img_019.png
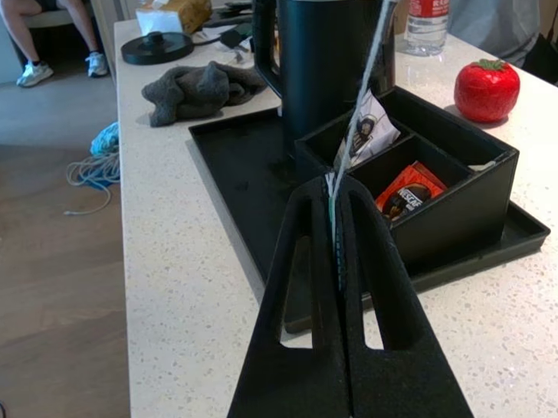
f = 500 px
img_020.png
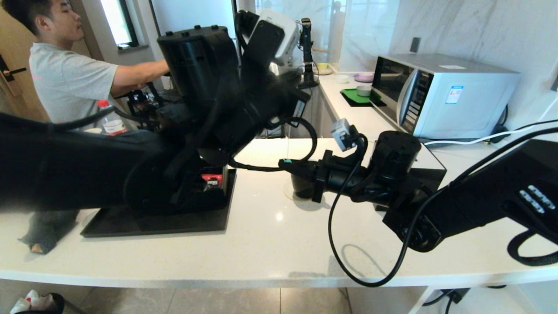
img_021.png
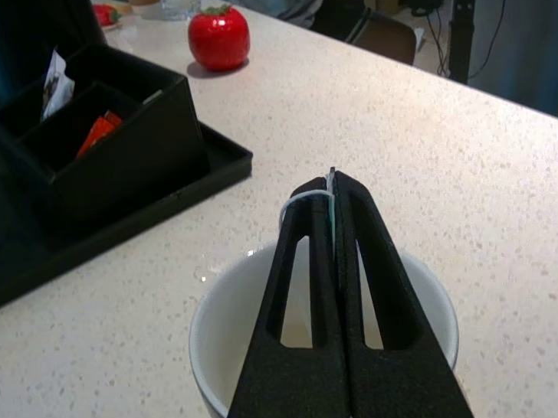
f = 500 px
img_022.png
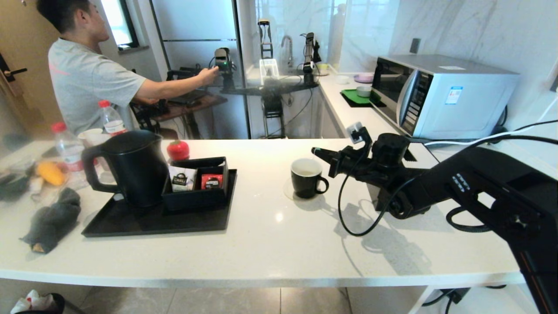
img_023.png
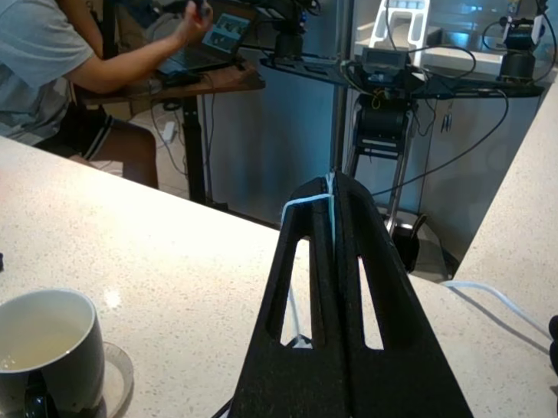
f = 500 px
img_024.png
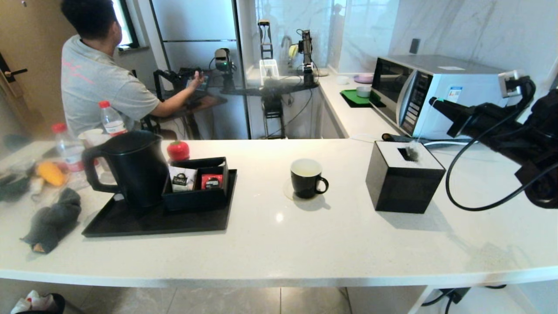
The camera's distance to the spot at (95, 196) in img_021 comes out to 0.36 m.
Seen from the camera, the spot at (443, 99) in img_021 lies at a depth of 0.48 m.
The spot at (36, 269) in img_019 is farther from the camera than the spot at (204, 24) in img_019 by 0.75 m.
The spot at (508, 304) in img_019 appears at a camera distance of 0.38 m.
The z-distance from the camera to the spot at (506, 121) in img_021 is 0.44 m.
